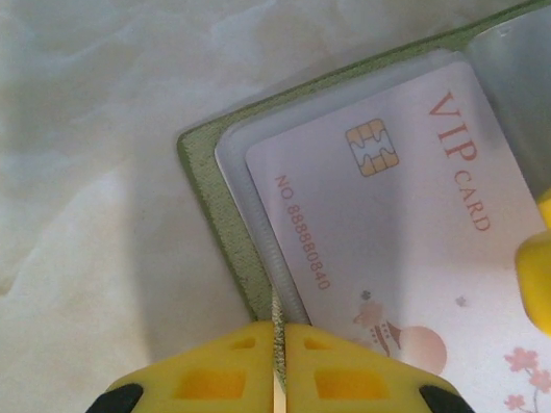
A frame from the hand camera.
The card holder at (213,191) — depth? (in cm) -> roughly 9.6 cm
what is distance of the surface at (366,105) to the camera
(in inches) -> roughly 3.8 in
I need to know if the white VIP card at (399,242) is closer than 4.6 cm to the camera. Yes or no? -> no
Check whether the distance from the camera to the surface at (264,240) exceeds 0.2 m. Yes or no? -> no
